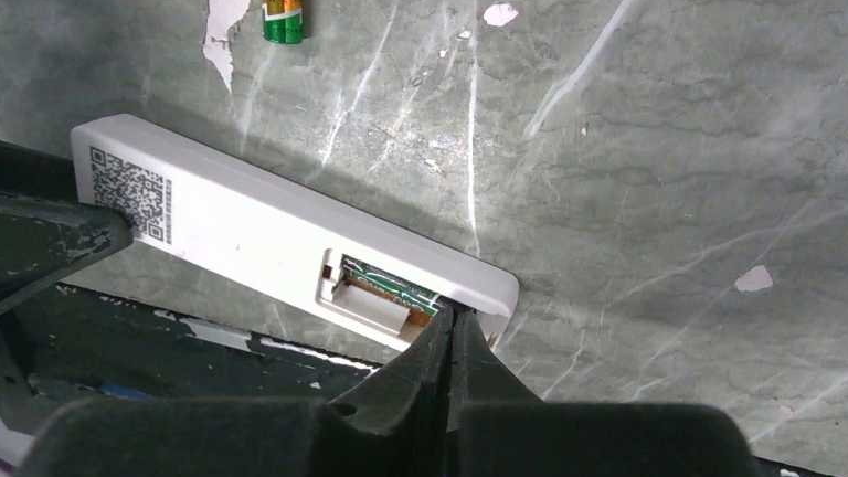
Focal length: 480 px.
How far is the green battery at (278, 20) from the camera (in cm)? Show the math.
True size ≈ 1.0 cm
Opposite edges: (264, 20), (303, 20)
Apparent size = 303 - 264 = 39 px
Depth = focal length × true size / apparent size = 480 × 1.0 / 39 = 12.3 cm
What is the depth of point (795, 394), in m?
0.160
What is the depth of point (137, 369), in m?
0.237
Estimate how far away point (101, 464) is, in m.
0.031
